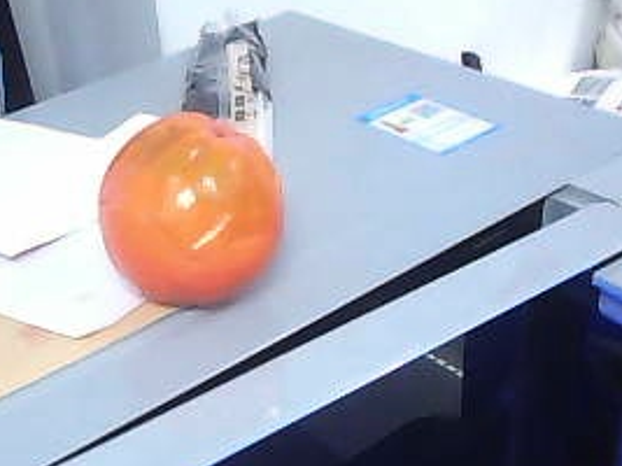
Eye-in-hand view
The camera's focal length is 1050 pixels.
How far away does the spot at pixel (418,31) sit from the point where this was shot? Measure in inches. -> 40.9 inches.
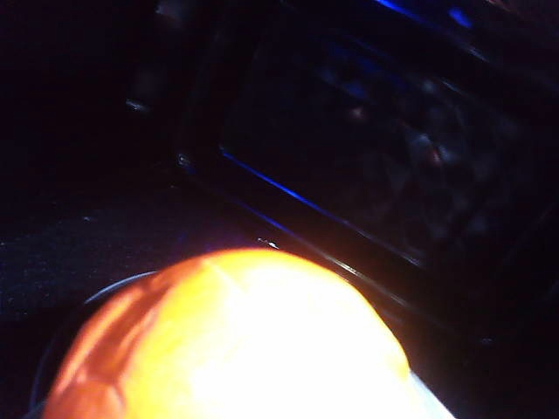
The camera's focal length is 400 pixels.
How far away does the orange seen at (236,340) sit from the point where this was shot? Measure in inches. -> 2.8 inches.
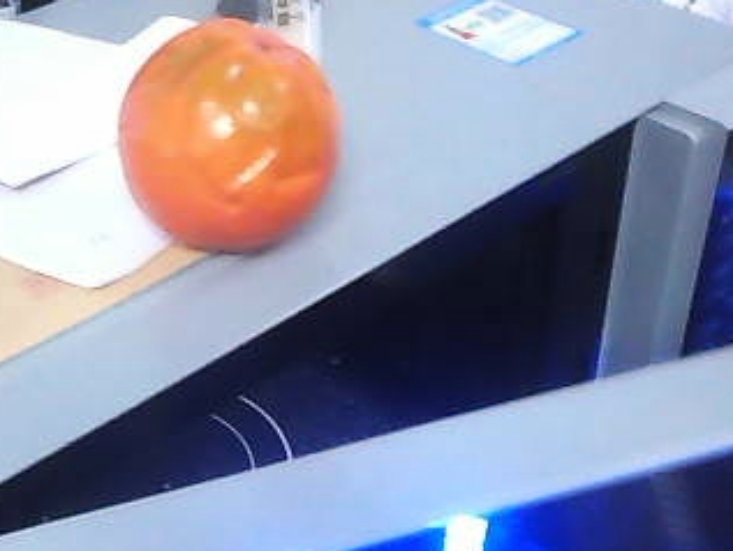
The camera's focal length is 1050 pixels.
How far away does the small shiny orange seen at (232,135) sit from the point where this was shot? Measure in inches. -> 13.0 inches.
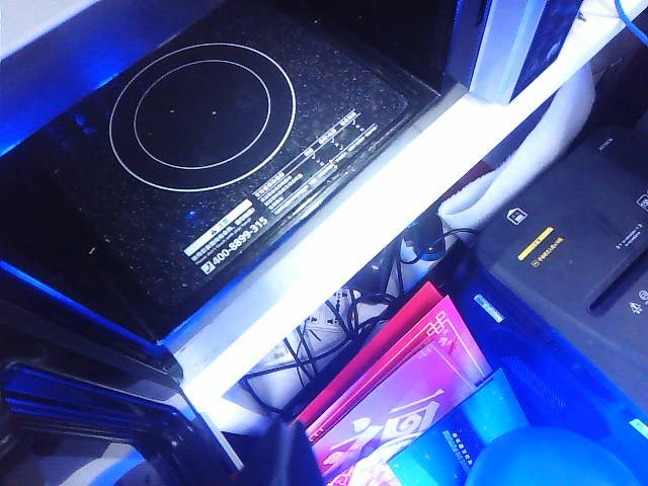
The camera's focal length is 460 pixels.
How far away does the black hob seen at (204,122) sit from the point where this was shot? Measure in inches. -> 15.4 inches.
